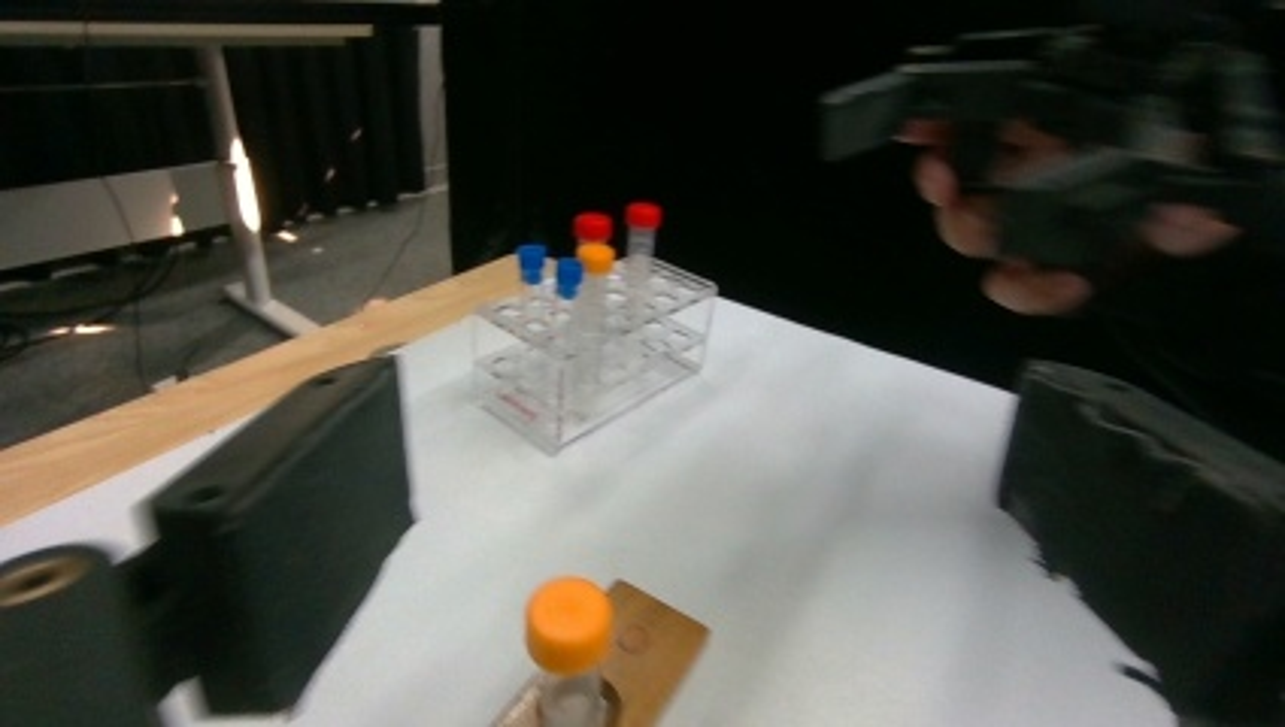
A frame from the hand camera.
Question: How wide should I open the fingers to get around the orange cap seen at [568, 607]?
Answer: About 1.9 centimeters

Question: How far away from the viewer does the blue cap seen at [568, 265] sit?
Answer: About 36.9 centimeters

